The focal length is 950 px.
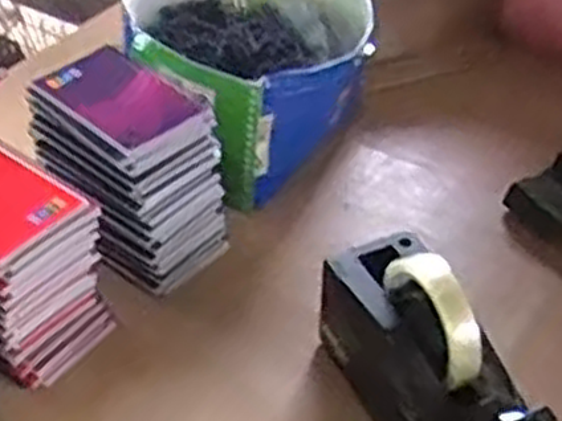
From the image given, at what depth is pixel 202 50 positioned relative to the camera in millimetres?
928

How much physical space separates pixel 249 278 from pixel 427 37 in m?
0.381

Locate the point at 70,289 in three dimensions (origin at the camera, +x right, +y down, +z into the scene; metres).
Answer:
(-0.157, 0.059, 0.706)

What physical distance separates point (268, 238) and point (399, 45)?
33.2 centimetres

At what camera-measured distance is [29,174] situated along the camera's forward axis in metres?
0.687

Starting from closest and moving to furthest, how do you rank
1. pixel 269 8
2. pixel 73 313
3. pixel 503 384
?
pixel 503 384 < pixel 73 313 < pixel 269 8

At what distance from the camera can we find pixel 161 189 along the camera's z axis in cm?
76.6

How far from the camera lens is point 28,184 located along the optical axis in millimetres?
680

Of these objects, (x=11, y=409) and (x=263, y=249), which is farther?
(x=263, y=249)

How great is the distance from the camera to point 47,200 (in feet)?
2.195

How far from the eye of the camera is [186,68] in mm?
854

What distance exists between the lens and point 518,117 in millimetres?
1064

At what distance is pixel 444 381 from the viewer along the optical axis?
650 millimetres

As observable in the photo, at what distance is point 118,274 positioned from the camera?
81.6 cm

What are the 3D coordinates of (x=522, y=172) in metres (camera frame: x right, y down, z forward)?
(0.235, -0.036, 0.948)

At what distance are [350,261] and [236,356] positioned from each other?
13.2 cm

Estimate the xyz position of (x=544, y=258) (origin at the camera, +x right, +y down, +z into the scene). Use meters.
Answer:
(0.240, 0.045, 0.890)

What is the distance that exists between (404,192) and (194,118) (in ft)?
0.882

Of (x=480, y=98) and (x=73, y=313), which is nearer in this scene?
(x=73, y=313)

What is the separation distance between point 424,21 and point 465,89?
0.282 ft

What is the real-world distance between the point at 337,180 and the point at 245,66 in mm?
141

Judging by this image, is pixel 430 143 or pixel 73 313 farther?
pixel 430 143

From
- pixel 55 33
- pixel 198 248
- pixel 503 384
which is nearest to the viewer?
pixel 503 384
